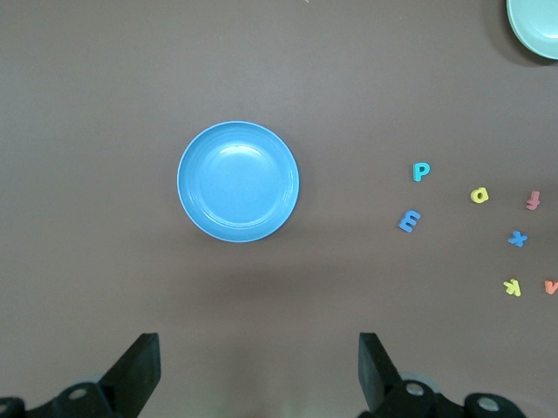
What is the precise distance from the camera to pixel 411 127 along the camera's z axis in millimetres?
565

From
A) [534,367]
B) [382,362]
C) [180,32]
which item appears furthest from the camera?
[534,367]

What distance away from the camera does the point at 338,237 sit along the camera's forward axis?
59.6 centimetres

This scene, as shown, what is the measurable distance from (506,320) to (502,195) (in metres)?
0.241

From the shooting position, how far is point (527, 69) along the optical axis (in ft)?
1.817

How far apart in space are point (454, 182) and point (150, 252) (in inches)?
21.46

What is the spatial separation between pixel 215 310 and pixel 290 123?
1.171ft

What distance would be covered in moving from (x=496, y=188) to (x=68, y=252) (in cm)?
75.9

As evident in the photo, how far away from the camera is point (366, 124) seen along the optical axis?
1.845 feet

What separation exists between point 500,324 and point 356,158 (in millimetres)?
425

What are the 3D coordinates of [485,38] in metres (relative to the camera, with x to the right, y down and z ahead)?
(0.330, -0.283, 0.544)

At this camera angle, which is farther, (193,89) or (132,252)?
(132,252)

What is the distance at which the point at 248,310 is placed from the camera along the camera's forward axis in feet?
2.019

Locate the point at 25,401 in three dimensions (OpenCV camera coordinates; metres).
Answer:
(-0.483, 0.357, 0.635)

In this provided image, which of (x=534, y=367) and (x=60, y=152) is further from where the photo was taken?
(x=534, y=367)

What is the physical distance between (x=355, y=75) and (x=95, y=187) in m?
0.472

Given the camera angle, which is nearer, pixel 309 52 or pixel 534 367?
pixel 309 52

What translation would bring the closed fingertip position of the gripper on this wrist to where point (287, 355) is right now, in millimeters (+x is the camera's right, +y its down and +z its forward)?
(21, 207, 469)

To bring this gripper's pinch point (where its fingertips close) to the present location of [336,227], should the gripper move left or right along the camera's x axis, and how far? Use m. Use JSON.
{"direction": "right", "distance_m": 0.107}

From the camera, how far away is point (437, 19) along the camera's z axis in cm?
53.6

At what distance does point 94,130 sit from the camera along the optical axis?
551mm

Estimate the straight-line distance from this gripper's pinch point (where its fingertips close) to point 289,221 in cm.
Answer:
42.7

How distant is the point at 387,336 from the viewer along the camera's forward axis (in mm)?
632

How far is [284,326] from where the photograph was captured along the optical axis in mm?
623

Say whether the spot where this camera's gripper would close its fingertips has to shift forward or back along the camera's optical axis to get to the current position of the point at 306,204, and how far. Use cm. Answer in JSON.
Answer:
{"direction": "forward", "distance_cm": 41.9}

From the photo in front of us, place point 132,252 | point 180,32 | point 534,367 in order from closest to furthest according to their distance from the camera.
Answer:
1. point 180,32
2. point 132,252
3. point 534,367

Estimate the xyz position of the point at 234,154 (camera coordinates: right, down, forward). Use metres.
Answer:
(-0.079, -0.097, 0.560)
